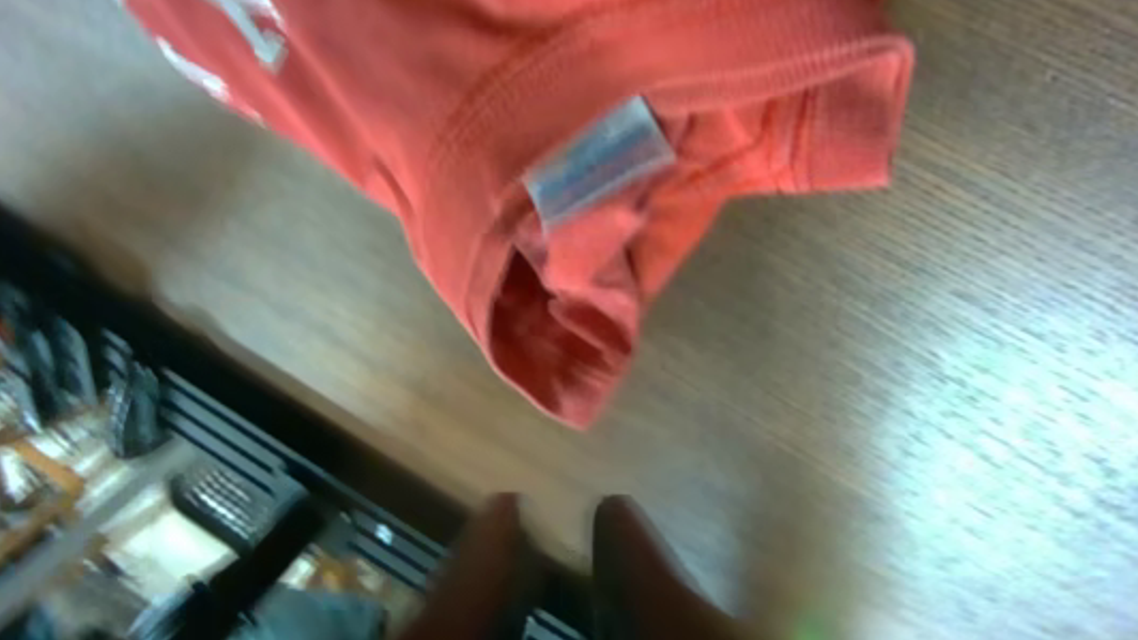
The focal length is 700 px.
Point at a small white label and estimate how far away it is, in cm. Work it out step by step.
Location: (621, 150)
Edge pixels: (530, 195), (657, 128)
Size in pixels = √((657 - 530)² + (195 - 128)²) = 144 px
True size ≈ 3.3 cm
Distance from the camera = focal length × true size / size in pixels = 700 × 3.3 / 144 = 16.0 cm
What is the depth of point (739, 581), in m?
0.284
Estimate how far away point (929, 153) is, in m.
0.173
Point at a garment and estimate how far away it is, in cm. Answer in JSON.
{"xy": [426, 26], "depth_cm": 16.2}
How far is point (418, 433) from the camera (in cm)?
32.6
